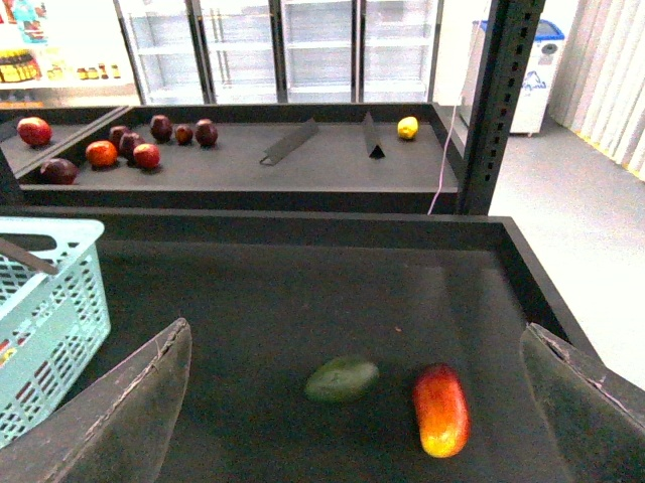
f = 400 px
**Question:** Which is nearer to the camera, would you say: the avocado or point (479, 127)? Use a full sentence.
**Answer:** Comparing the avocado and point (479, 127), the smaller distance from the camera belongs to the avocado.

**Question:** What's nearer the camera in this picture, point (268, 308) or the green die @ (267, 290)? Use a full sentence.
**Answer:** I can't tell, because I don't see any green die.

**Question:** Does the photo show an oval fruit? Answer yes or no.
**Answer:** yes

